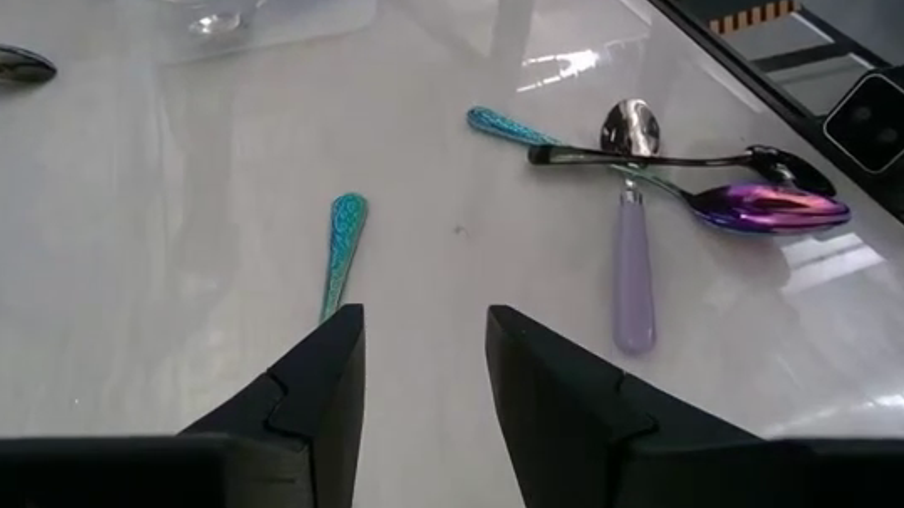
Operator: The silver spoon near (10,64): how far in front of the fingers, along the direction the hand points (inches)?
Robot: Around 12.8 inches forward.
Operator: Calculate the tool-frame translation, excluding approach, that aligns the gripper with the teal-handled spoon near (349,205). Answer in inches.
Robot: Aligning the claw with the teal-handled spoon near (349,205) in gripper coordinates takes 1.0 inches left and 1.5 inches down.
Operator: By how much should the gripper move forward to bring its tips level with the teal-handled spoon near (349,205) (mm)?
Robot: It's 208 millimeters.
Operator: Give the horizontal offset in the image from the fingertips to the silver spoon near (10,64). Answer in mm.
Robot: 286 millimeters left to line up with the silver spoon near (10,64).
